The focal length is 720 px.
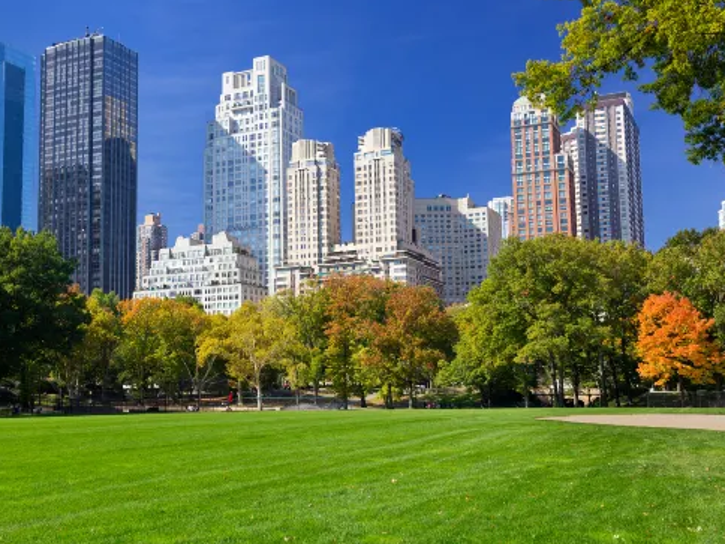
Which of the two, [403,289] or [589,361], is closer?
[589,361]

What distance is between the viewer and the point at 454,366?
69.9m

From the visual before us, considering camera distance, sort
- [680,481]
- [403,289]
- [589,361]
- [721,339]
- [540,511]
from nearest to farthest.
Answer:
1. [540,511]
2. [680,481]
3. [721,339]
4. [589,361]
5. [403,289]

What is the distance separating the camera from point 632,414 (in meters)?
36.8

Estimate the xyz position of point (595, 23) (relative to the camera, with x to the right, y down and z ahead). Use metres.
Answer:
(4.71, -5.05, 14.81)

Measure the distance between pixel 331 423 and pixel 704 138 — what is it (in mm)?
17962

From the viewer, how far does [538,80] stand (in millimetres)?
15600

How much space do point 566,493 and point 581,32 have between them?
900cm

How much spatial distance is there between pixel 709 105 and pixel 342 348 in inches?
2364

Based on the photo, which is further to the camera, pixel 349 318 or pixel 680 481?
pixel 349 318

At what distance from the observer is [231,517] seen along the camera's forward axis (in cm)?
1007

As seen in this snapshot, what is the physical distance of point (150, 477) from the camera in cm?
1356

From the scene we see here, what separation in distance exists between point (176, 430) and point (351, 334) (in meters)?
47.9

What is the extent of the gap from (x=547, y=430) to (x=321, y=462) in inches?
425

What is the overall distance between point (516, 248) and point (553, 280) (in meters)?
4.22

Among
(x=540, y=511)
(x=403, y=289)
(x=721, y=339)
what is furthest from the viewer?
(x=403, y=289)

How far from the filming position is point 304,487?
1248 centimetres

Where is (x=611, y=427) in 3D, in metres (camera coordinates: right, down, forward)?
(8.61, 5.39, 25.45)

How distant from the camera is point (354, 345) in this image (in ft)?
241

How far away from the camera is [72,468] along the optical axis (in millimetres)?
14791

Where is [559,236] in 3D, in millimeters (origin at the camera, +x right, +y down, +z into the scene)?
(17271, -3166, 64235)

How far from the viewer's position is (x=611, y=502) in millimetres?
11325

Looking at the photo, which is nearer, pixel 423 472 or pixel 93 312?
pixel 423 472
